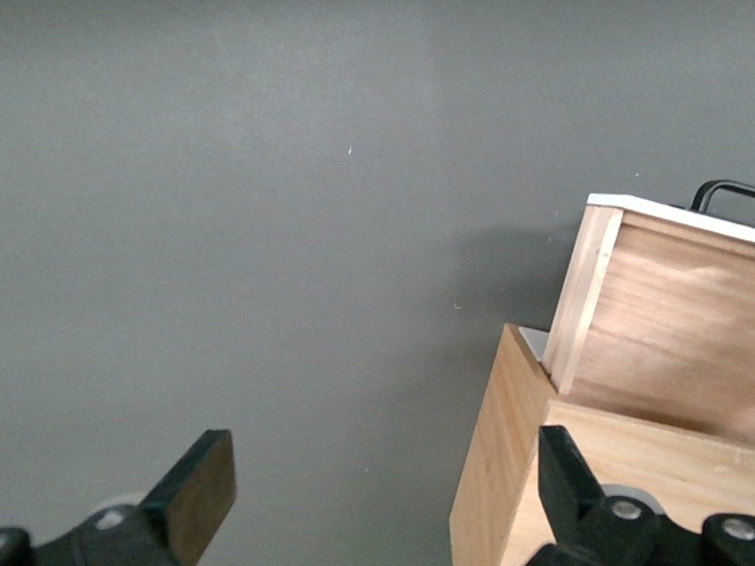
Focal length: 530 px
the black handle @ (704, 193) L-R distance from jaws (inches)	9 right
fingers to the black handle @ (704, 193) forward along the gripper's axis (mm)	255
